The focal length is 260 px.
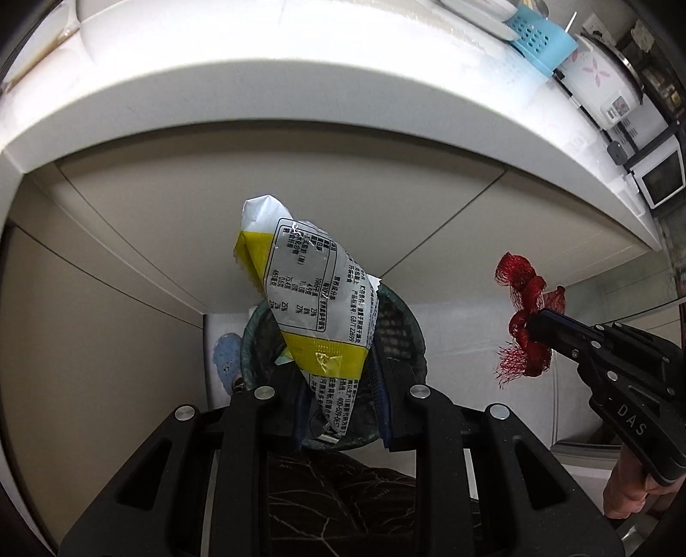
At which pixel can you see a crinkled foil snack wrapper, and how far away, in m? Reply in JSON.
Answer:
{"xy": [309, 300], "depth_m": 0.089}

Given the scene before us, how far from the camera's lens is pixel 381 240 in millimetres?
333

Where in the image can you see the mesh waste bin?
(403, 325)

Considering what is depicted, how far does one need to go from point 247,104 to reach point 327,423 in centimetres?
14.7

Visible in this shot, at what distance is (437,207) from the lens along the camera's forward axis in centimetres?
25.6

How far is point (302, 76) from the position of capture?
3.63 inches

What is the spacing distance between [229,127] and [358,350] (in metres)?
0.146

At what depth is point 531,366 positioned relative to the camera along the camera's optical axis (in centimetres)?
13.3

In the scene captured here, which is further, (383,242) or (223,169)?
(383,242)

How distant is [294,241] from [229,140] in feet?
0.358

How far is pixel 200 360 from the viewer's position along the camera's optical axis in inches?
25.68

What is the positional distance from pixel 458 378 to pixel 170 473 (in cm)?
109.4

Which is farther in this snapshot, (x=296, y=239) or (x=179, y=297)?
(x=179, y=297)

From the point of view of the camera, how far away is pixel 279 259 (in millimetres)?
89

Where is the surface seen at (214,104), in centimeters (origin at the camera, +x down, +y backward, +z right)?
(-8.7, -9.7, -6.2)

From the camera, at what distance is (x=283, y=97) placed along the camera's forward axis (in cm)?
10.2

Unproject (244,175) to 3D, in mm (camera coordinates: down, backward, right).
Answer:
(-82, -182, -74)

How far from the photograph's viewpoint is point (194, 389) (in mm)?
568

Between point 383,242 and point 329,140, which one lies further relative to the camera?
point 383,242
